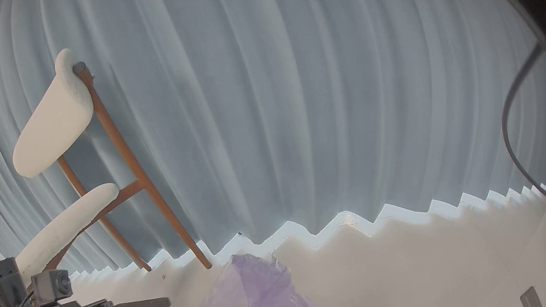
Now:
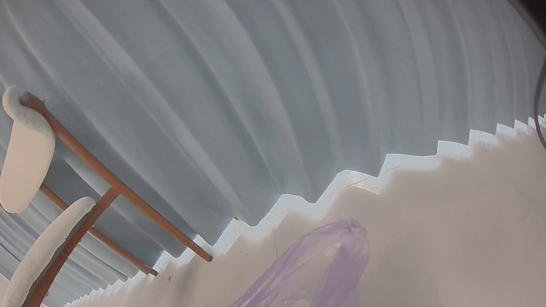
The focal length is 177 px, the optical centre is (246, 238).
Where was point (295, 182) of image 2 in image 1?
[302, 214]
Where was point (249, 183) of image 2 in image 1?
[262, 206]
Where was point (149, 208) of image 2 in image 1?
[166, 208]
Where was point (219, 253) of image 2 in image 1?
[218, 262]
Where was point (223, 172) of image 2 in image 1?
[244, 192]
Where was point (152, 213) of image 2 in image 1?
[168, 213]
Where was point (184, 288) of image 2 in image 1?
[179, 289]
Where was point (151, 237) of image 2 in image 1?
[155, 233]
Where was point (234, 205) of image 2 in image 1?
[244, 222]
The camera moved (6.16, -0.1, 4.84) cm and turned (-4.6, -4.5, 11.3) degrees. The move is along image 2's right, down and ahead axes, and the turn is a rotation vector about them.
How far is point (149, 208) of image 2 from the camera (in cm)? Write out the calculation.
Match in image 1: (166, 208)
Lens distortion: too large to triangulate
Estimated depth ≈ 47.2 cm
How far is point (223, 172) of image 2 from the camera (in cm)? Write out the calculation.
Match in image 1: (244, 192)
Lens distortion: small
Corrected for the turn = (244, 192) rotated by (4.6, 4.5, -11.3) degrees = (247, 176)
Disparity in x = 247 - 223 = 24 px
Pixels from centre = 247 - 246 = 1 px
Depth = (focal length · move right - pixels from centre · move ahead) / disparity = (177 · 6.16 - 1 · 4.84) / 24 = (1090.32 - 4.84) / 24 = 1085.48 / 24 = 45.2 cm
